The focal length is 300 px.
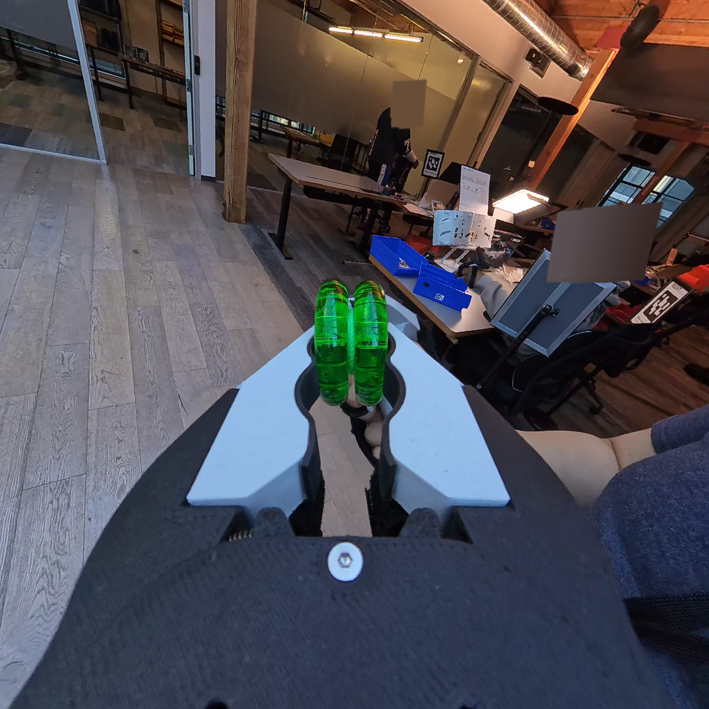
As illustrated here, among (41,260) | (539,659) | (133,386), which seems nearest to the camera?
(539,659)

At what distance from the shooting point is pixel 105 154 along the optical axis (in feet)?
10.74

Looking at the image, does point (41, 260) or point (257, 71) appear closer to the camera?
point (41, 260)

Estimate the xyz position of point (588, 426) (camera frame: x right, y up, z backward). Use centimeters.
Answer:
(183.7, -56.5, -233.9)

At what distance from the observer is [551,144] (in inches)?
186.03

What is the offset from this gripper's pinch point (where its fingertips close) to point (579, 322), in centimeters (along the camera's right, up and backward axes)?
(77.0, 9.5, -86.4)

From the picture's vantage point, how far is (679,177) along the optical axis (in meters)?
4.92

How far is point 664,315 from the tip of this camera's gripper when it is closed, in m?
2.12

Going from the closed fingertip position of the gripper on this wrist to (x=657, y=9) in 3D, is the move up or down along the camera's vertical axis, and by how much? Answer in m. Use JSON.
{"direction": "up", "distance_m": 4.037}

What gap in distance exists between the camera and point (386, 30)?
12.488 feet

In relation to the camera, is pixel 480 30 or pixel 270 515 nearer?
pixel 270 515

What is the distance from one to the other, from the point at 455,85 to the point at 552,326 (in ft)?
18.29

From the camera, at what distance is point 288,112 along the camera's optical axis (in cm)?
389.4

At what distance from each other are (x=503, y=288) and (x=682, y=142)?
634.7 centimetres

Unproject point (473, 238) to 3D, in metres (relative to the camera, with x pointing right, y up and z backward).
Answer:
(0.753, 0.736, -1.886)

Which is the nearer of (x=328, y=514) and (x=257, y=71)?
(x=328, y=514)

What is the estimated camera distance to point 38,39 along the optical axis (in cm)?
264.4

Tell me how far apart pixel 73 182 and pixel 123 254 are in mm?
1434

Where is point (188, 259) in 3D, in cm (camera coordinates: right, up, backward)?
(-133.2, 76.3, -238.6)

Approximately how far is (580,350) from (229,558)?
158.9cm

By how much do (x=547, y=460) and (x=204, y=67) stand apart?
468.7 cm

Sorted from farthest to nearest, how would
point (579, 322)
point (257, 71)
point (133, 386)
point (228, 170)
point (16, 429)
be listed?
point (257, 71), point (228, 170), point (133, 386), point (16, 429), point (579, 322)

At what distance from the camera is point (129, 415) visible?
4.308ft

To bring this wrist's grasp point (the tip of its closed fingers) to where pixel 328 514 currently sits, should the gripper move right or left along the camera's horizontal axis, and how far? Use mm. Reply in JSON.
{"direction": "left", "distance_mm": 110}

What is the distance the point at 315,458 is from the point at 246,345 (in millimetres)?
1894

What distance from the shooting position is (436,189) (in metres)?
3.26

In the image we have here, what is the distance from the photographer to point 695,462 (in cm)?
24.4
